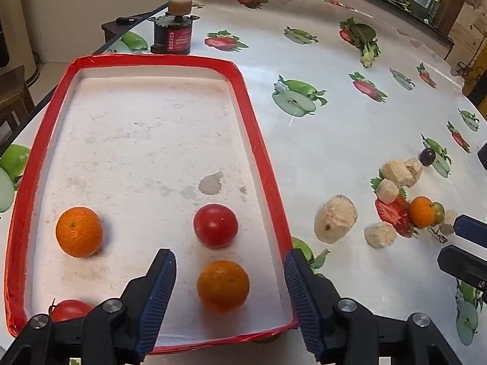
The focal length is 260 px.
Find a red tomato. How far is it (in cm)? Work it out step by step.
Position in the image: (215, 224)
Edges: (208, 204), (223, 247)
Size in the image = sqrt((223 - 208)^2 + (247 - 204)^2) = 46 px
Actual size: about 3.2 cm
Depth = focal length * actual size / size in the image = 260 * 3.2 / 46 = 18.1 cm
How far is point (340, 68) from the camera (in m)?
0.425
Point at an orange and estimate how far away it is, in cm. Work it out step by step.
Position in the image: (222, 281)
Edges: (197, 286), (249, 286)
Size in the image = 249 - 197 = 52 px
Actual size: about 3.3 cm
Depth = focal length * actual size / size in the image = 260 * 3.3 / 52 = 16.5 cm
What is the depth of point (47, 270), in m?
0.157
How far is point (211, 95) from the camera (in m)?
0.295
